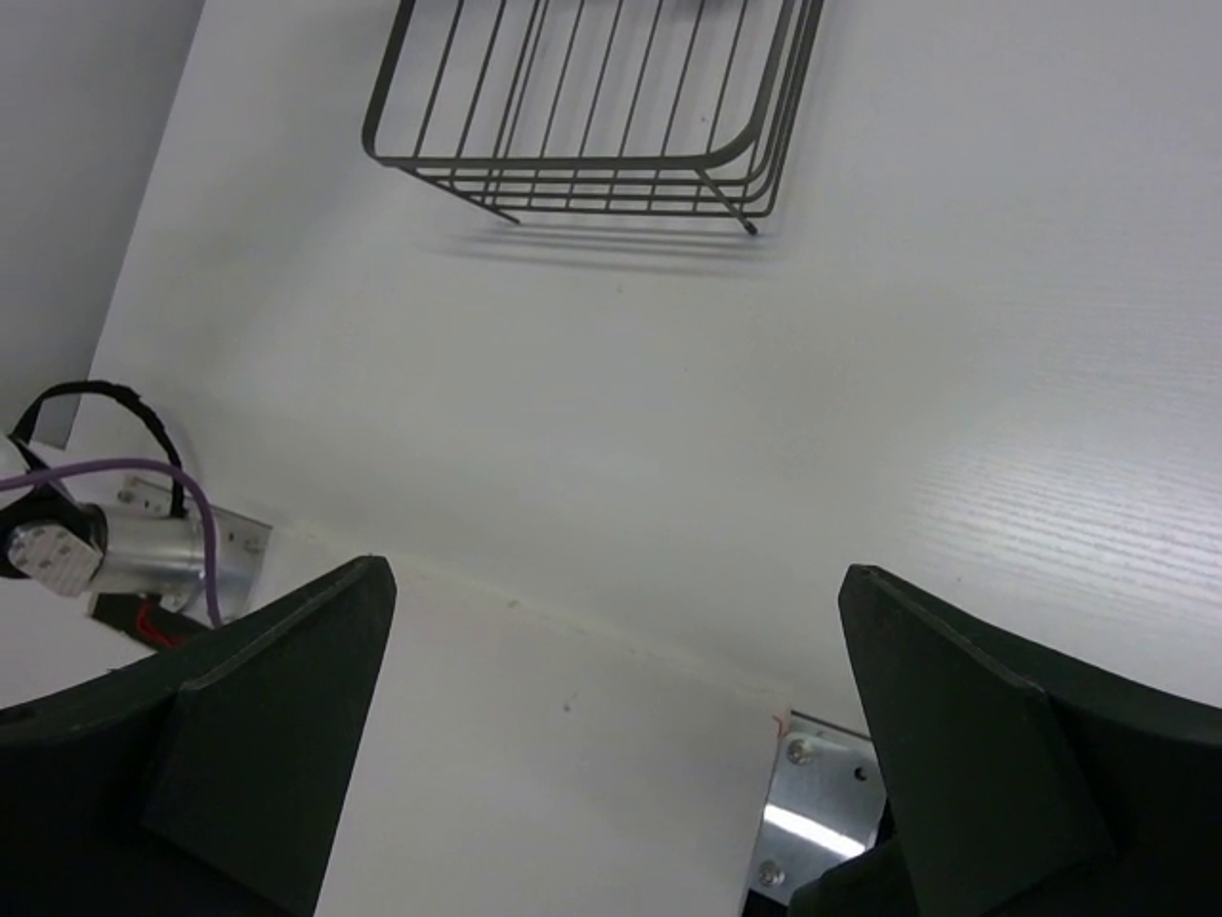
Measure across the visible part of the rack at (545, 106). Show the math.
Physical size ~ 25.2 cm
Edges: (372, 97), (796, 117)
Apparent size = sqrt((796 - 372)**2 + (117 - 97)**2) = 424 px
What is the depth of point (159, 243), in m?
0.716
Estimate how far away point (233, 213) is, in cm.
67.1
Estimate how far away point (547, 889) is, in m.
0.419
